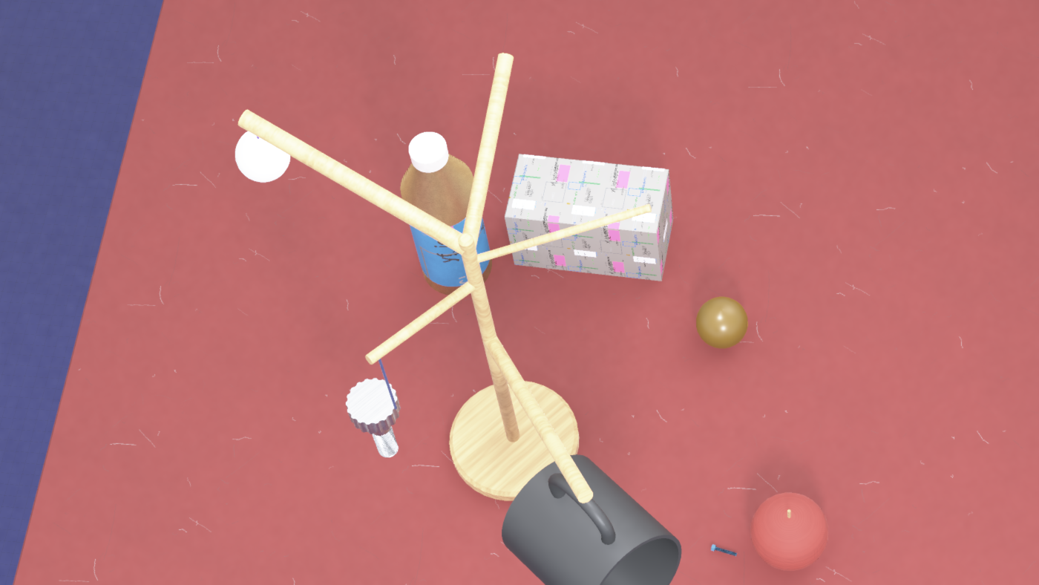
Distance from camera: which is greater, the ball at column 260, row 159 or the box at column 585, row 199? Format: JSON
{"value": "box"}
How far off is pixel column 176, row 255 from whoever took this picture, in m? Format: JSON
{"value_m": 1.99}
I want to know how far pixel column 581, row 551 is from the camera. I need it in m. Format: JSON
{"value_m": 1.60}
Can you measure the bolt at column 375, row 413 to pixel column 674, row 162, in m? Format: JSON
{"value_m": 0.44}
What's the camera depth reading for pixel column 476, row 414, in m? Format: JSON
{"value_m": 1.87}
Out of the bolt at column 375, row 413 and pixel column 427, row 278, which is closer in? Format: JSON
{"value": "bolt at column 375, row 413"}
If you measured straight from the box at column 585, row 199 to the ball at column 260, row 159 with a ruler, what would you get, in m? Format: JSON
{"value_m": 0.35}
